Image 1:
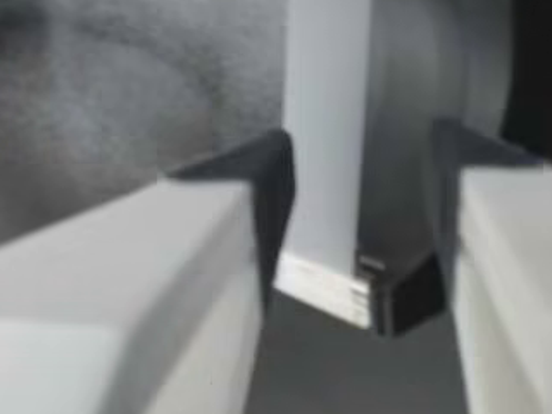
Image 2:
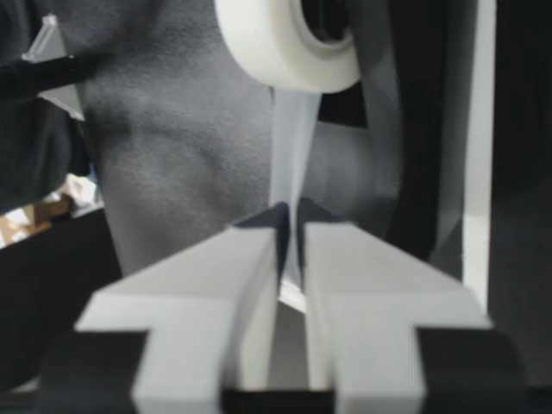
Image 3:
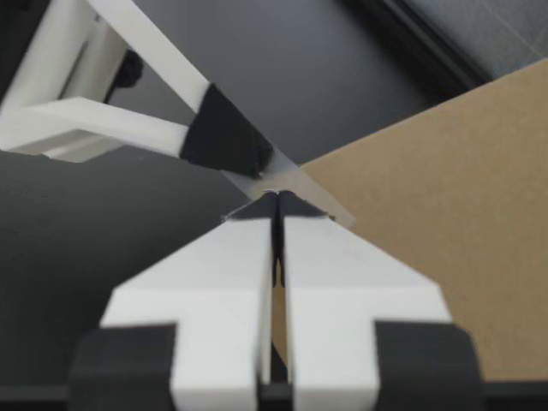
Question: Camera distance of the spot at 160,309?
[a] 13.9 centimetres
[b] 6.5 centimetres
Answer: b

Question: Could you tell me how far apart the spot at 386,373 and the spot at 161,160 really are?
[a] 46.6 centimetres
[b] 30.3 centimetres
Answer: b

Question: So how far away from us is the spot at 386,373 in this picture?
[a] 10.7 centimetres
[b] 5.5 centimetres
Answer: b

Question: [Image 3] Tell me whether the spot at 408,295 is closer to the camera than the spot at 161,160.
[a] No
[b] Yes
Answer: b

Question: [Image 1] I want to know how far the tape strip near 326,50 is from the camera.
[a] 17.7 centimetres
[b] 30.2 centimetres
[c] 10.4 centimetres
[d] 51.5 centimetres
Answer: a

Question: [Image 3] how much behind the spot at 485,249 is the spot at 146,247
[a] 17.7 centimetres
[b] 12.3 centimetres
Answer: b

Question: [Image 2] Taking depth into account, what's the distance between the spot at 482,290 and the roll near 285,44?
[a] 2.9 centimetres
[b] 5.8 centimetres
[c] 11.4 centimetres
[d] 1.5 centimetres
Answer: c

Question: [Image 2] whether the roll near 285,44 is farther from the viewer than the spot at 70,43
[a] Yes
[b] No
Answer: b

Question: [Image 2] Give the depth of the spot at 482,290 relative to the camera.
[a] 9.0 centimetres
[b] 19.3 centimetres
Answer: b

